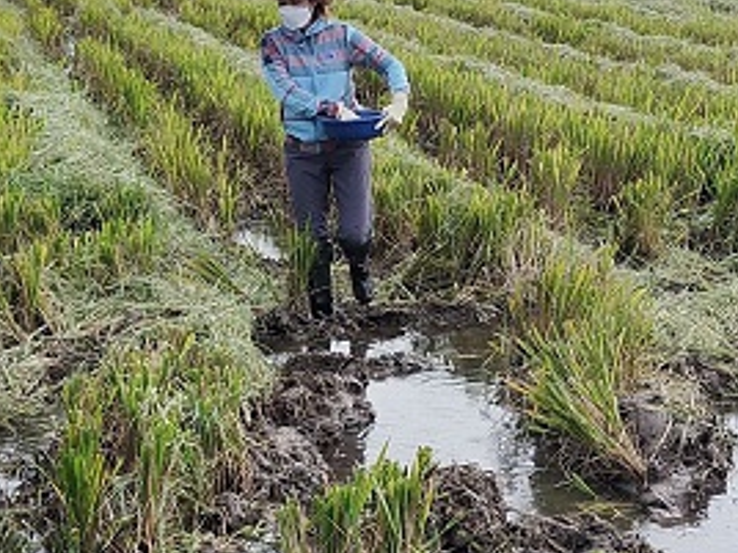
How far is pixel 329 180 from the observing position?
18.1 feet

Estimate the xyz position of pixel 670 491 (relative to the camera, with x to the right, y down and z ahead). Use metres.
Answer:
(0.81, 0.58, 4.04)

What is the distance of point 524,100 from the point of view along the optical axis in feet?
27.1

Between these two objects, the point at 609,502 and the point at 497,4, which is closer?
the point at 609,502

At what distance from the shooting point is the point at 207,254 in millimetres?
5812

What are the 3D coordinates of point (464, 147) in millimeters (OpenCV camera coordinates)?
(485, -660, 7682)

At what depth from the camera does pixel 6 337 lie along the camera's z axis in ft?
16.1

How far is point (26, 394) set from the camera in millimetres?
4622

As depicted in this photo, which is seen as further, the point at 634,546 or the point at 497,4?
the point at 497,4

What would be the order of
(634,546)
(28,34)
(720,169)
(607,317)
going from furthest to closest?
(28,34), (720,169), (607,317), (634,546)

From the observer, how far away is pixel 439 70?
9.65 meters

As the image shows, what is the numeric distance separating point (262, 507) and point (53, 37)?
9397mm

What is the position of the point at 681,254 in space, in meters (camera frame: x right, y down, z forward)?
(1.27, -0.09, 6.08)

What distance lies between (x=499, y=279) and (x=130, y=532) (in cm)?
257

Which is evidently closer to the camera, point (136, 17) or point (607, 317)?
point (607, 317)

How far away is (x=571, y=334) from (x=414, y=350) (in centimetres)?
95

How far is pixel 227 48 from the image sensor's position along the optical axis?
1155 cm

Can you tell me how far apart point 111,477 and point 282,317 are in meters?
2.00

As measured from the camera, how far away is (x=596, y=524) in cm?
372

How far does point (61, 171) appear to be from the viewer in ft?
20.9

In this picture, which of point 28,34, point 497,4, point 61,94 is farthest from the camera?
point 497,4

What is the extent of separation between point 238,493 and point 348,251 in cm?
181

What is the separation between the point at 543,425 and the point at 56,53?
8.27 metres
